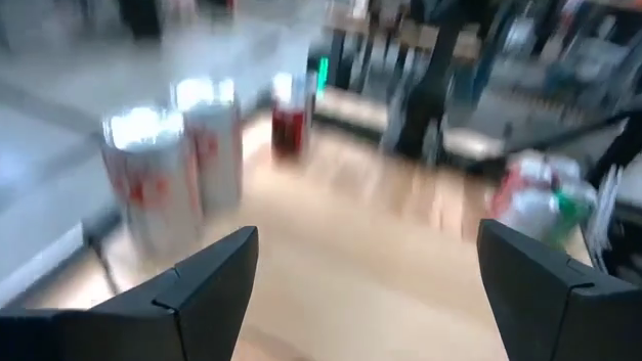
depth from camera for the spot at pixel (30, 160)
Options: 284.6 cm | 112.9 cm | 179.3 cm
179.3 cm
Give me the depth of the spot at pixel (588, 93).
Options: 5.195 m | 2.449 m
2.449 m
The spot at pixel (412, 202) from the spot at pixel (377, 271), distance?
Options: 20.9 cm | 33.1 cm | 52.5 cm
33.1 cm
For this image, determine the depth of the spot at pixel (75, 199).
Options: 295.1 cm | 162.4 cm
162.4 cm
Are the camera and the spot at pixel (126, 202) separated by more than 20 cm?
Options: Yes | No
Yes
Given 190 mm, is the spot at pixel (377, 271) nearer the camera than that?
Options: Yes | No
No
